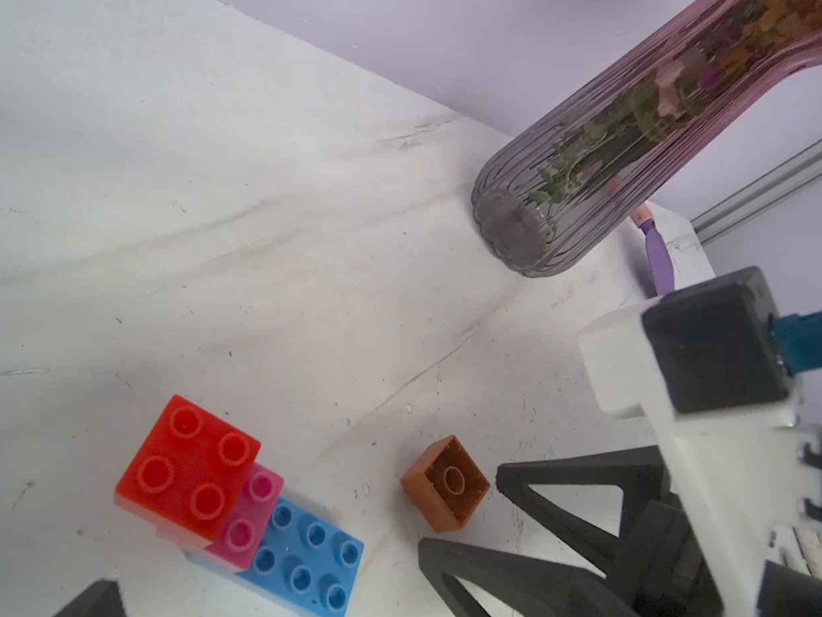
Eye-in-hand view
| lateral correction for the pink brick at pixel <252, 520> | left |
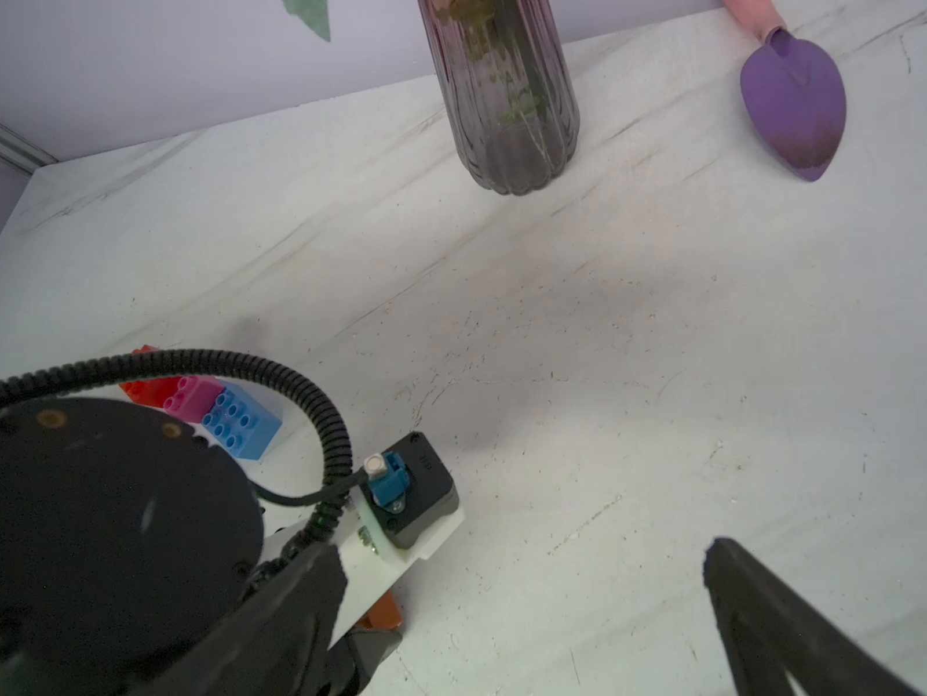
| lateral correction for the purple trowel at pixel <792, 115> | right |
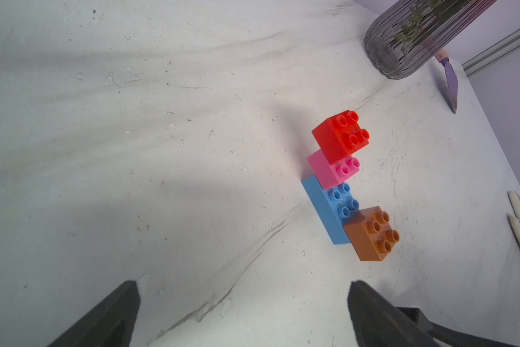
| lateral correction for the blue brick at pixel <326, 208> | right |
